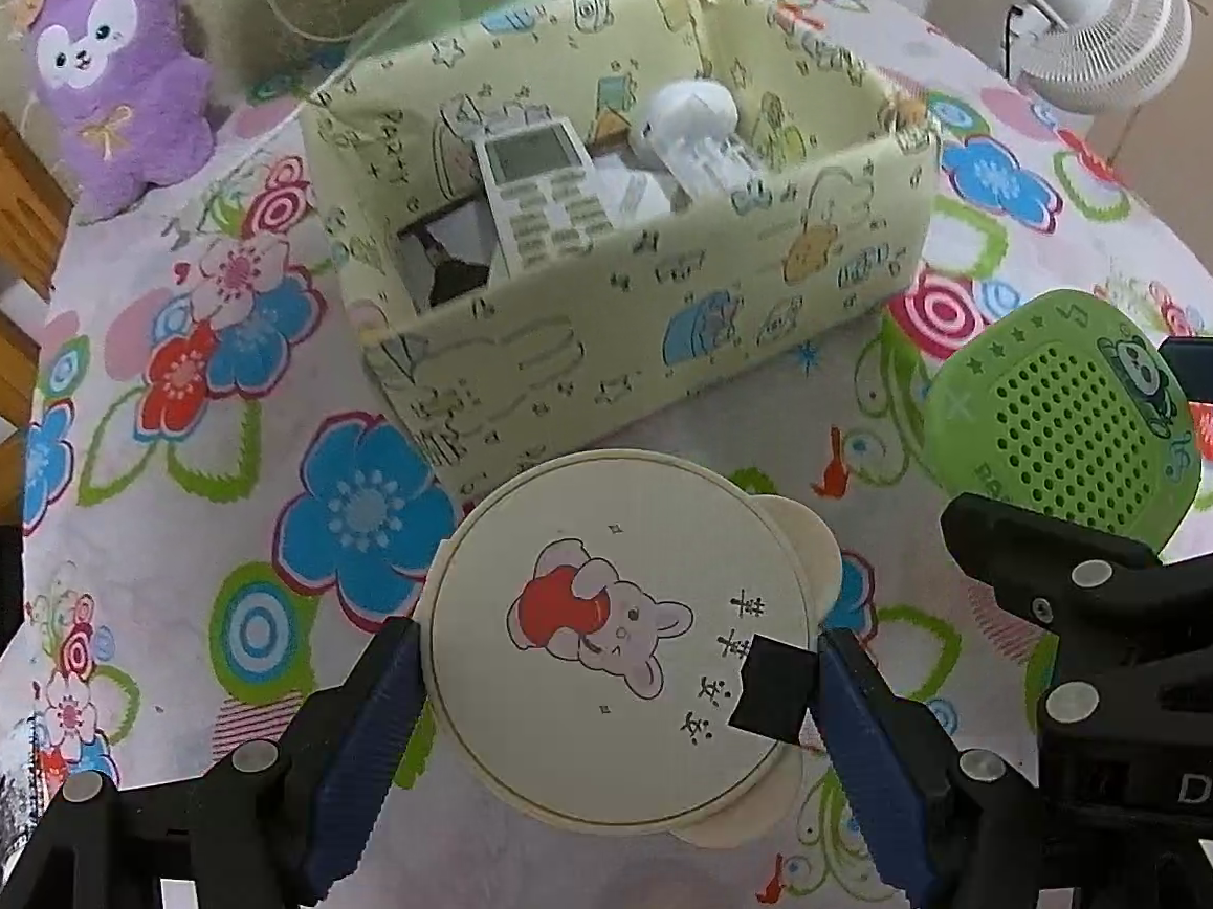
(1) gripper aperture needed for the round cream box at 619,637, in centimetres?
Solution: 6.1 cm
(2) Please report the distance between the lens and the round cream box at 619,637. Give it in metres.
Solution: 0.113 m
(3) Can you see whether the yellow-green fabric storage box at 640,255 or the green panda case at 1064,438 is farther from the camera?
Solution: the yellow-green fabric storage box
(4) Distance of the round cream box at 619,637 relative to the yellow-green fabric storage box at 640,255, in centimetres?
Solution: 9.7 cm
